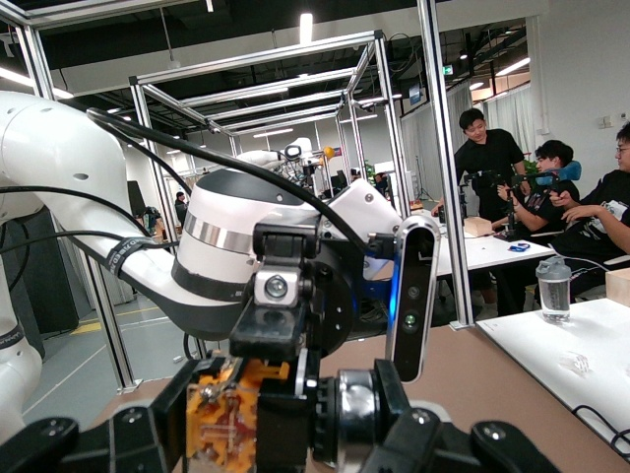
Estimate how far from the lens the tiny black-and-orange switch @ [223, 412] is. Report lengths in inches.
5 in.
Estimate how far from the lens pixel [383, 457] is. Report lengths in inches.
3 in.
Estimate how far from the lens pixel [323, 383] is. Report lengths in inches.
5 in.
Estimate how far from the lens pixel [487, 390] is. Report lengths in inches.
36 in.
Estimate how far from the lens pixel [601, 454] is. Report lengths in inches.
27 in.
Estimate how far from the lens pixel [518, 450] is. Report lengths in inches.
4 in.
